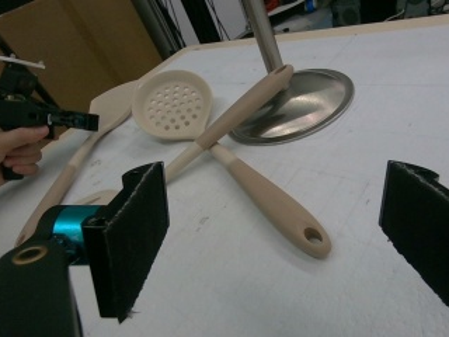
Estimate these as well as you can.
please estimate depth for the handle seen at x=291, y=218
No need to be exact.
about 8 in
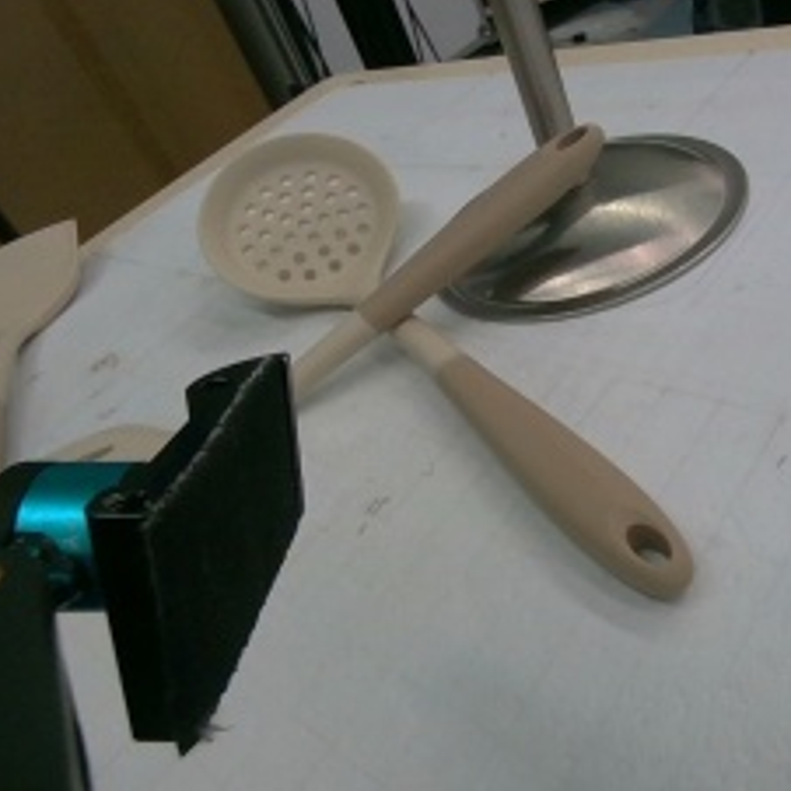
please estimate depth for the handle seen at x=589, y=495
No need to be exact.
about 8 in
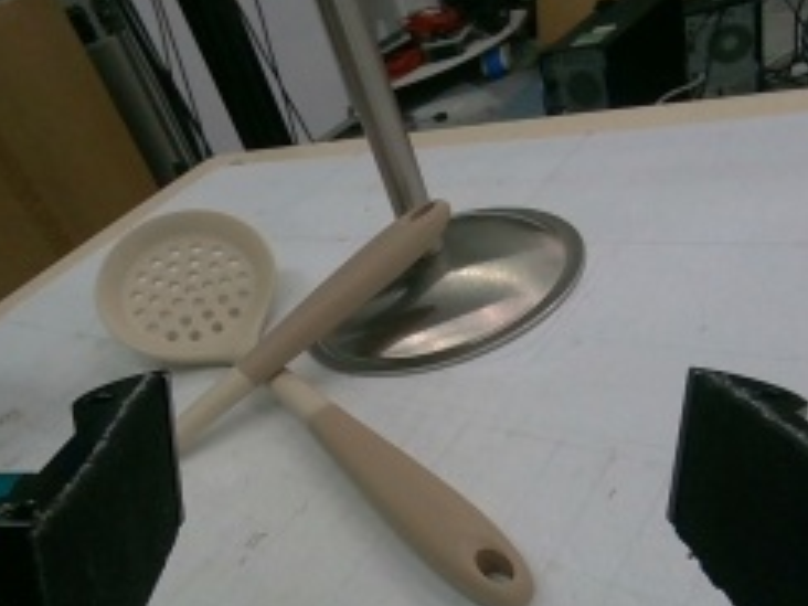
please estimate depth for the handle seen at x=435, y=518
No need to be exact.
about 9 in
